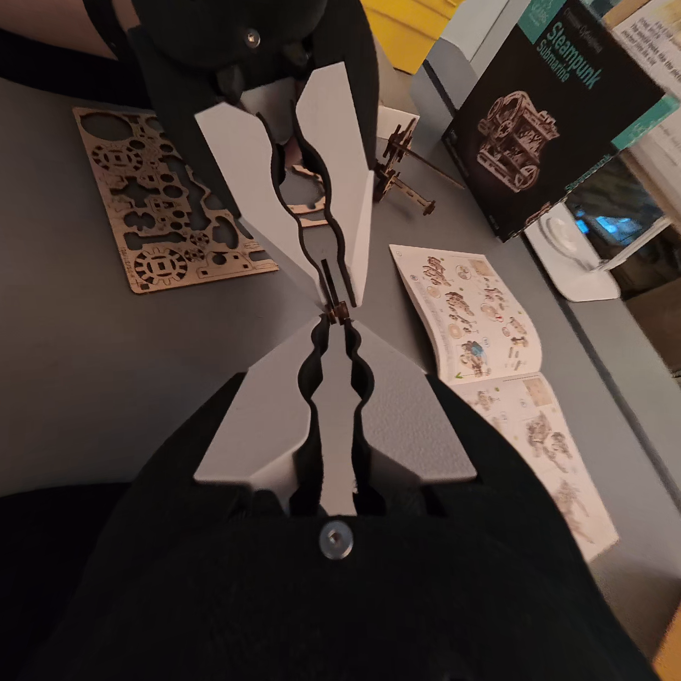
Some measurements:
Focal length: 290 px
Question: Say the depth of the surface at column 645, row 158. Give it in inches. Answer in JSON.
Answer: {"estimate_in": 11.5}

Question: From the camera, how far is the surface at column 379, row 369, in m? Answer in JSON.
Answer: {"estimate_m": 0.096}

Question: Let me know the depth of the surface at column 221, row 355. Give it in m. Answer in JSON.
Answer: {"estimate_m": 0.187}

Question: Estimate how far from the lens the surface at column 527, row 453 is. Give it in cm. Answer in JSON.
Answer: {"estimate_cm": 24.9}

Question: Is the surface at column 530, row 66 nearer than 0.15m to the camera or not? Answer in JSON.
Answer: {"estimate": false}

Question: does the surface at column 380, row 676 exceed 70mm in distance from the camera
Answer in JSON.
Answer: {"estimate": false}

